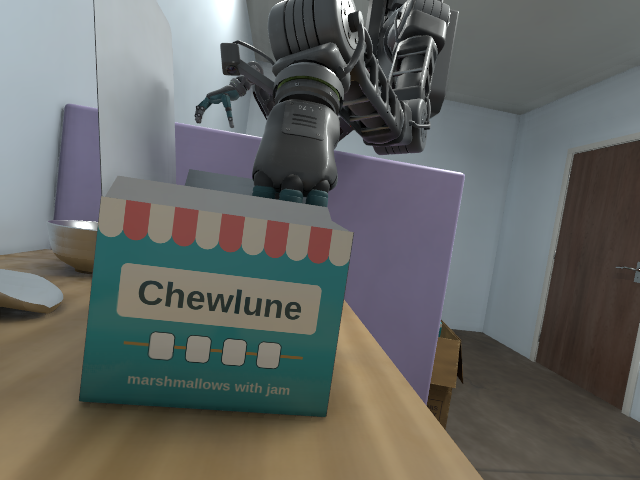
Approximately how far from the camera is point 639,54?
237.0cm

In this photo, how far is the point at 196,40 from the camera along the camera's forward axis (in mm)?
1420

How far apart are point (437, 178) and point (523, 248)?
3253 mm

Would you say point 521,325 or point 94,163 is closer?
point 94,163

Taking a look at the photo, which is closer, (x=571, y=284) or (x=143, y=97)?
(x=143, y=97)

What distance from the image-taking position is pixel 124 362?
0.673 ft

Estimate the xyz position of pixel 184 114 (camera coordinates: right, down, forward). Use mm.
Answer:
(-592, -548, 1397)

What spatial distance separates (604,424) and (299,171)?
2.899 meters

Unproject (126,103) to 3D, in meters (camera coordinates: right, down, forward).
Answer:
(-0.139, -0.098, 0.229)

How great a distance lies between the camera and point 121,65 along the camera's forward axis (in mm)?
222

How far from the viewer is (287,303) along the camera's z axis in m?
0.215

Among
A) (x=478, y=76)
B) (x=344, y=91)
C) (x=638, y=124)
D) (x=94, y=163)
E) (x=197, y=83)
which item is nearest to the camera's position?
(x=344, y=91)

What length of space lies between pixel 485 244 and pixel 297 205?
13.409 ft

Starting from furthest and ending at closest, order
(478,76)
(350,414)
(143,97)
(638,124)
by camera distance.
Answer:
1. (478,76)
2. (638,124)
3. (143,97)
4. (350,414)

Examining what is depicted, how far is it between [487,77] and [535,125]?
944 millimetres

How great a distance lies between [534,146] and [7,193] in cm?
416.6

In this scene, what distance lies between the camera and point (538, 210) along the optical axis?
3274mm

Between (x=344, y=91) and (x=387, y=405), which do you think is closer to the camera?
(x=387, y=405)

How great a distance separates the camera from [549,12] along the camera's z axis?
2.088 m

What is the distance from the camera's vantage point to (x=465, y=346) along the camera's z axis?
3.238 m

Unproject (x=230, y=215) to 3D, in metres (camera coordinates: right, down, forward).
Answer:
(-0.058, -0.016, 0.207)

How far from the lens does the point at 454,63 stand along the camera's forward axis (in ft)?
9.339

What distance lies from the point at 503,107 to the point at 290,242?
4.234m
